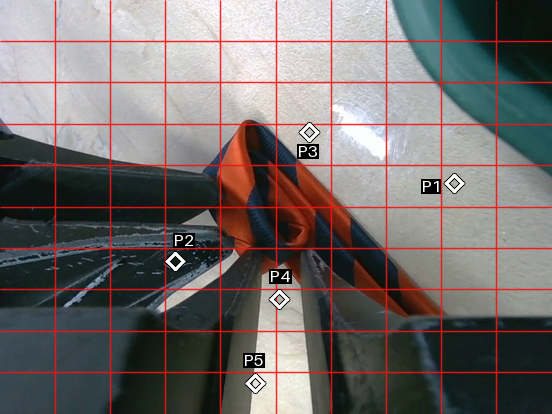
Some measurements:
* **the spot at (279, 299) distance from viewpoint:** 18 cm.
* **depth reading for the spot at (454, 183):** 12 cm.
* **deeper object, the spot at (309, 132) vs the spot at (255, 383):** The spot at (255, 383).
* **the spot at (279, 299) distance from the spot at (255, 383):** 7 cm.
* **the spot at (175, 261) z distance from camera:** 12 cm.
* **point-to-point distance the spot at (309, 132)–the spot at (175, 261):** 7 cm.
